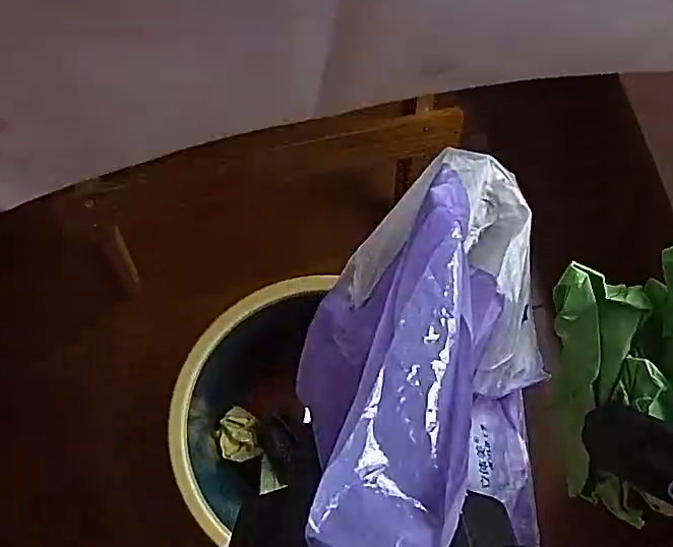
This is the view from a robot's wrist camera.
From the camera, how far is point (548, 10)? -> approx. 177 mm
91 mm — is point (487, 33) closer than that to the camera? -> no
Is point (468, 387) farther from the camera than point (96, 270), or is it the other way around? -> point (96, 270)
Is point (256, 17) more in the foreground than point (449, 521)? -> no
Point (634, 352) — depth? -> approx. 171 mm
Distance from point (96, 270) to point (634, 352)? -> approx. 743 mm
